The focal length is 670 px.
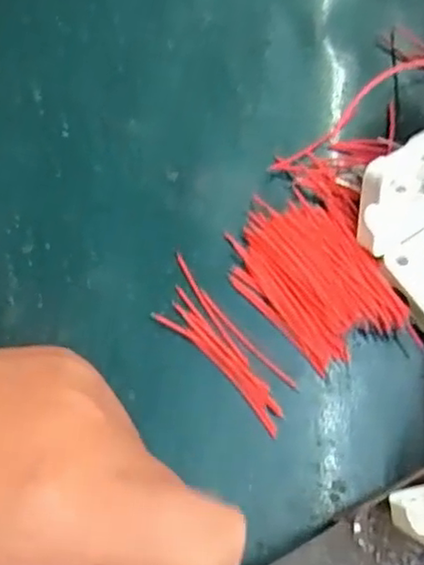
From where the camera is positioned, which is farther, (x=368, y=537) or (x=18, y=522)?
(x=368, y=537)

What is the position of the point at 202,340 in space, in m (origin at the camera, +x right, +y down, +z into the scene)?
(-0.004, 0.023, 0.265)

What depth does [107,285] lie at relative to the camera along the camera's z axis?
0.271m

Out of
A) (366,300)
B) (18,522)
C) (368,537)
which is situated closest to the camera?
(18,522)

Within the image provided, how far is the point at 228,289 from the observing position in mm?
275

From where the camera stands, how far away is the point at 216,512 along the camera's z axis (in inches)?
6.22

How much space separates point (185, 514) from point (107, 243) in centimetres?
14.7

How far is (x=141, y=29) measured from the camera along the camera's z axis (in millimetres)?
317

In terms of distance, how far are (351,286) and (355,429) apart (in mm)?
56

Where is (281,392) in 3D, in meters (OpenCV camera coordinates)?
(0.027, 0.043, 0.261)

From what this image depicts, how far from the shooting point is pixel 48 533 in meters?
0.148

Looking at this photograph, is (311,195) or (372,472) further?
(311,195)

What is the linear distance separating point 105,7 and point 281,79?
8.6cm

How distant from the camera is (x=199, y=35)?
321 millimetres

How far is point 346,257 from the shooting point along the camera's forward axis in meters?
0.273

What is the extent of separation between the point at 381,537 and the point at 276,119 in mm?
182

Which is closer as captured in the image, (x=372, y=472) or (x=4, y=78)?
(x=372, y=472)

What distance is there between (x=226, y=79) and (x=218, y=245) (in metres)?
0.080

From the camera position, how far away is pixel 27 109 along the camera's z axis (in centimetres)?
29.9

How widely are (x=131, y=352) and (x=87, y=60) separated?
13.7 cm

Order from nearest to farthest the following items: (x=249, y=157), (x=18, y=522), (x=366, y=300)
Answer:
(x=18, y=522)
(x=366, y=300)
(x=249, y=157)

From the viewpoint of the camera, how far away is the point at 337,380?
26.6cm

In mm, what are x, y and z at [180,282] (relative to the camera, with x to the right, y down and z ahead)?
(-13, 0, 273)
